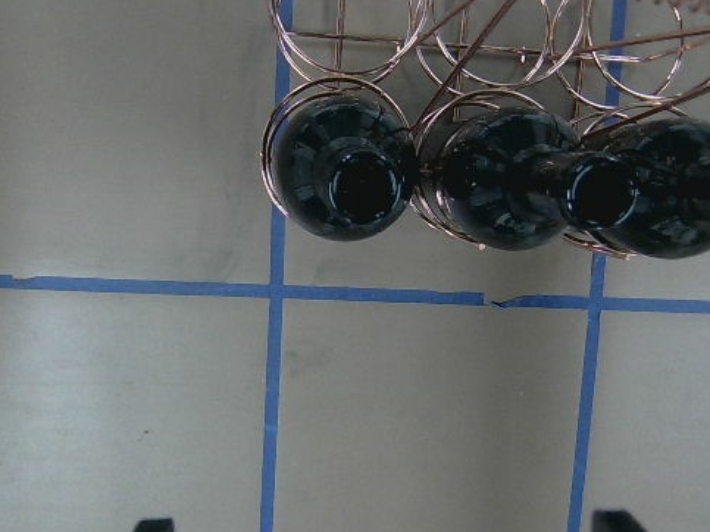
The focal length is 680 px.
**Work out how far pixel 349,372 is from the camera's viewpoint. In centimetres, please. Answer in a sentence.**
Pixel 349,372 has a depth from the camera of 50.4 centimetres.

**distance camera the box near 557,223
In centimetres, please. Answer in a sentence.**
I don't see the box anywhere in the frame.

**Depth of pixel 566,83 from the viewer, in centimetres? Answer in a sentence.**
The z-distance from the camera to pixel 566,83 is 48.3 centimetres.

